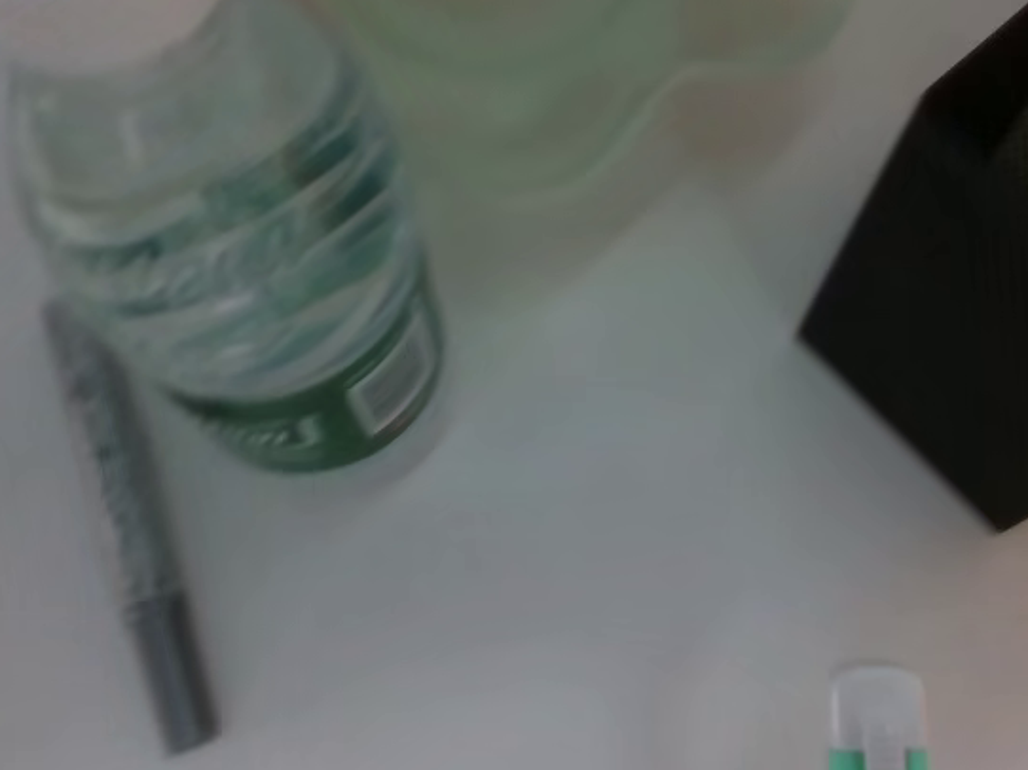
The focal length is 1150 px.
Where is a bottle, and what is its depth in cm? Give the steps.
Location: (213, 194)
Edges: (21, 206), (379, 113)
Size in the image = sqrt((379 - 21)^2 + (206 - 113)^2) = 370 px
Actual size: about 5.5 cm
Distance from the camera = focal length * actual size / size in the image = 1150 * 5.5 / 370 = 17.1 cm
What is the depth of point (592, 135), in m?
0.31
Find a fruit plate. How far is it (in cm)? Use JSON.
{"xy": [524, 38], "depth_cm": 31.4}
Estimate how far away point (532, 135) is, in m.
0.31
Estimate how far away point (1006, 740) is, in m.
0.26
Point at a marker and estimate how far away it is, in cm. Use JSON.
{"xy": [112, 442], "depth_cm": 26.8}
